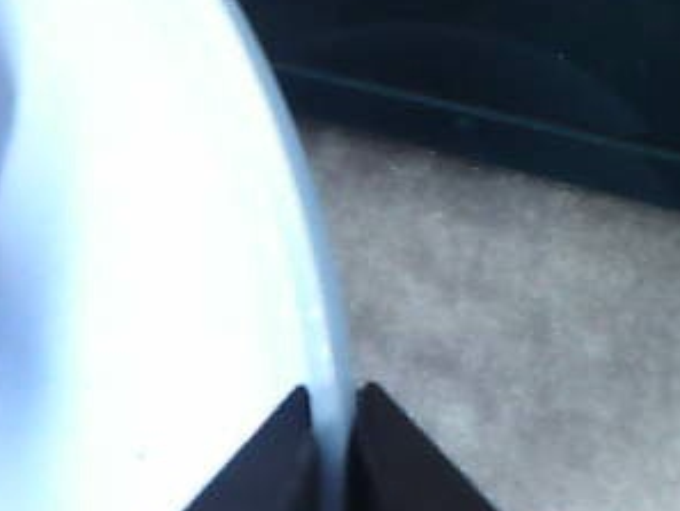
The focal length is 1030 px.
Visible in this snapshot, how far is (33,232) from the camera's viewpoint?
16.1 cm

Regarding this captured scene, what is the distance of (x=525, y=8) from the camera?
0.211 m

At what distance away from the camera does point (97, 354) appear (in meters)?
0.156

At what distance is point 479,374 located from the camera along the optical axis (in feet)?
0.718

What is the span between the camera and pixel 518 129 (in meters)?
0.211

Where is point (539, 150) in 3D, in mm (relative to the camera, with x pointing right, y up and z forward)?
(41, 21, 209)

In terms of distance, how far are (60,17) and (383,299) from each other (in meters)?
0.107

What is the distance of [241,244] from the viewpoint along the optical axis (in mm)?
135

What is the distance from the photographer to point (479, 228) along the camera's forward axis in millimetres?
219

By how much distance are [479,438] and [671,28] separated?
0.092 metres

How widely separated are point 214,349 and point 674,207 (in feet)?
0.331

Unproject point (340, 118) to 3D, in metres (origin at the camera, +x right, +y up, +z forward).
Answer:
(0.000, 0.031, 0.230)

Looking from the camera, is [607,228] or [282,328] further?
[607,228]

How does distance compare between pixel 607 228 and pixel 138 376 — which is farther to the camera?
pixel 607 228

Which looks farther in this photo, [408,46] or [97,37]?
[408,46]

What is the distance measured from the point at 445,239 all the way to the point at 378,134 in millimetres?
28

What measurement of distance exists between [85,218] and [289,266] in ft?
0.204

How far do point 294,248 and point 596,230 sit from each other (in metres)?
0.120

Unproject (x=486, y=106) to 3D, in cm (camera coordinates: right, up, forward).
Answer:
(3.1, 3.1, 21.6)

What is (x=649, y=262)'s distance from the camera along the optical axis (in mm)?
202

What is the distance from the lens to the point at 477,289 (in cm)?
21.9
